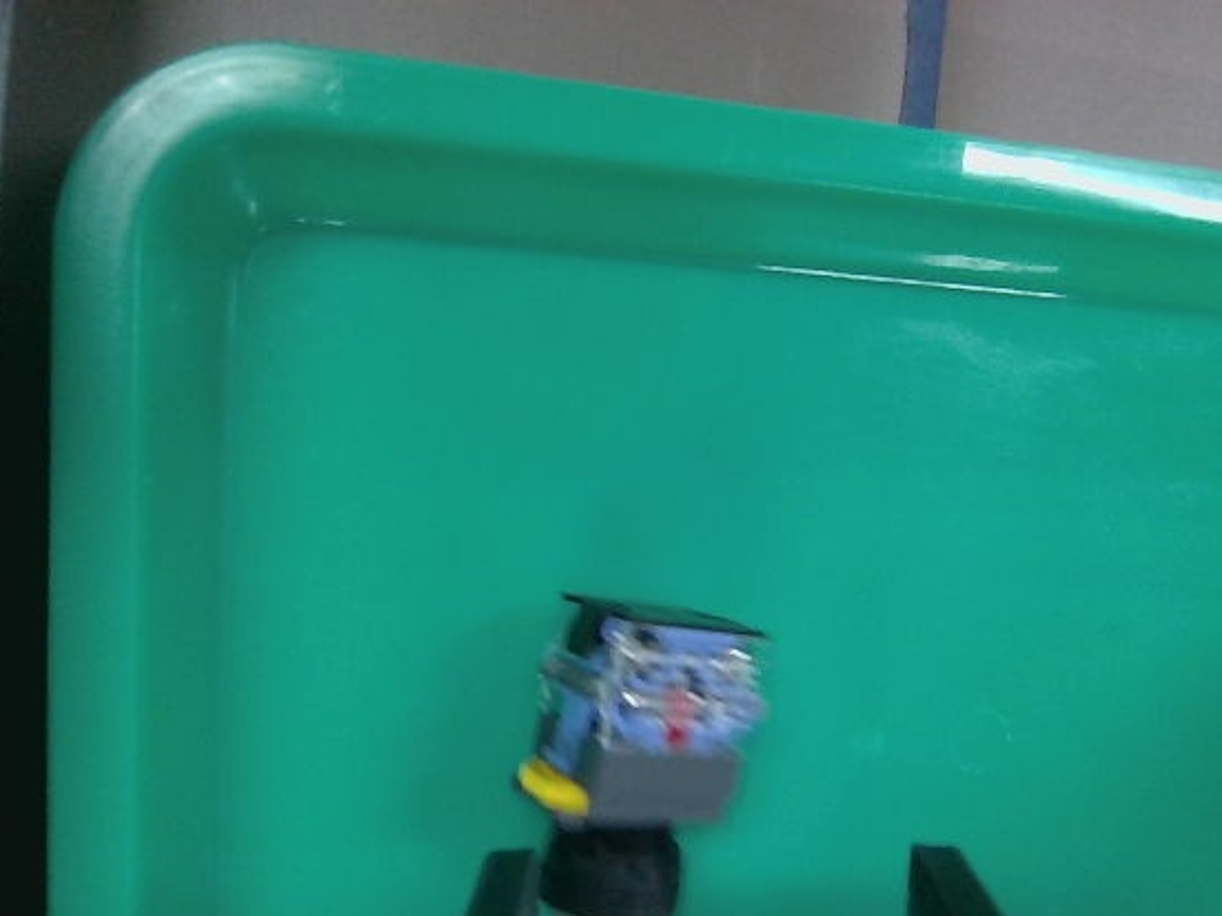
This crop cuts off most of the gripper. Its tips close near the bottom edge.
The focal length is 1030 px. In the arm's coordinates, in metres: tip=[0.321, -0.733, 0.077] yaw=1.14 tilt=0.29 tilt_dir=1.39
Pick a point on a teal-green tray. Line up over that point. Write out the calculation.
Teal-green tray: at (1087, 444)
Spot straight below the gripper: (661, 843)
Gap right in the picture ≈ 0.119 m
Gap up in the picture ≈ 0.077 m
Picture right, in the arm's axes = (cos(yaw), sin(yaw)) = (cos(1.14), sin(1.14)) = (0.418, 0.909)
Picture up, in the arm's axes = (-sin(yaw), cos(yaw)) = (-0.909, 0.418)
Move = gap right * picture right + gap up * picture up = 0.119 * (0.418, 0.909) + 0.077 * (-0.909, 0.418) = (-0.020, 0.140) m
Target = tip + move = (0.321, -0.733) + (-0.020, 0.140) = (0.301, -0.593) m
Length of the move = sqrt((-0.020)^2 + 0.140^2) = 0.141 m
Lined up to begin with (within 0.02 m)? 0.141 >= 0.02, so no
